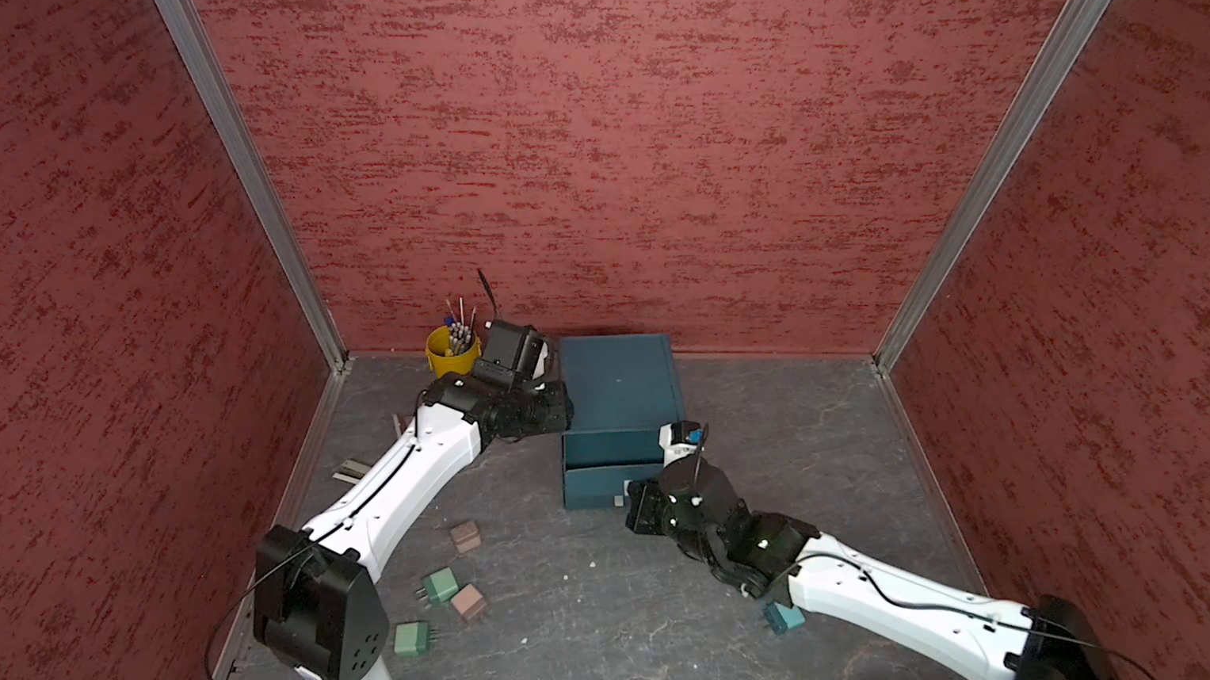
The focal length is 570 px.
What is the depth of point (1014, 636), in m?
0.439
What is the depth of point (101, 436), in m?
0.666
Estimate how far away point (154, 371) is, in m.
0.745
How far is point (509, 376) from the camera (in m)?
0.642
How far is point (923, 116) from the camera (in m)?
0.882
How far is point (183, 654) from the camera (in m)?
0.801
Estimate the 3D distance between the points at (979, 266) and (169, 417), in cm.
128.3
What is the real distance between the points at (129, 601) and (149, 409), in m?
0.238
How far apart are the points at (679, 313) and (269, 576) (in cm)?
92.7
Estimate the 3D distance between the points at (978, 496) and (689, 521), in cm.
68.4
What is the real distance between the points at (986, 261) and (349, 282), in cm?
115.2
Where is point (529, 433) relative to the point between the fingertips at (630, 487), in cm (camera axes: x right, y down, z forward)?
-13.7, -7.6, -4.0
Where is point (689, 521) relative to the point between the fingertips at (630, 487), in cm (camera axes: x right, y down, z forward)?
4.7, 0.9, -20.0
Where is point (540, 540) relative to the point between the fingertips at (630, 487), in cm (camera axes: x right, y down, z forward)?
-13.8, 11.2, 16.0
